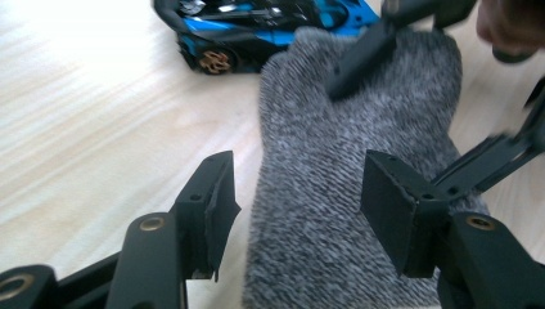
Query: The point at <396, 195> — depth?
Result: Approx. 7.3cm
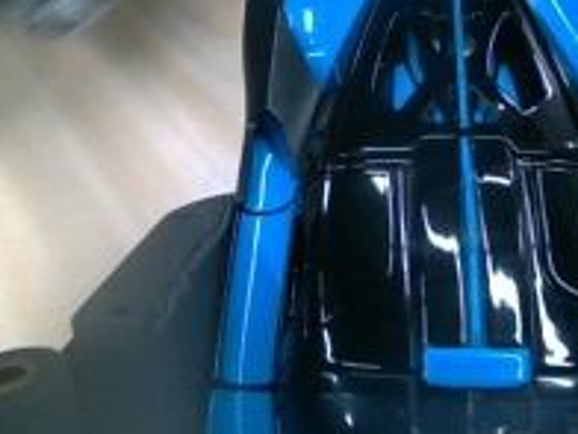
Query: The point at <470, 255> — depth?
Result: Approx. 7.6cm
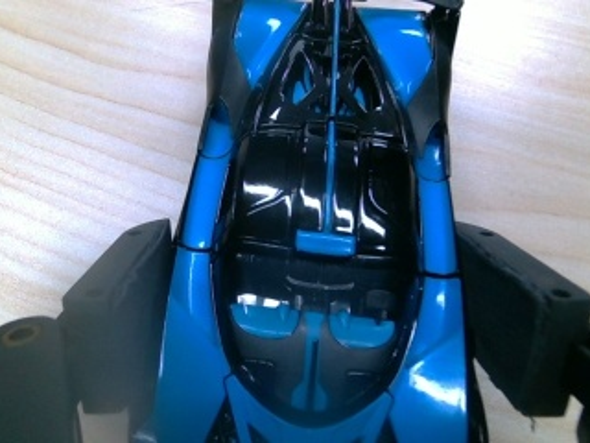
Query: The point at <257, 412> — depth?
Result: Approx. 6.9cm
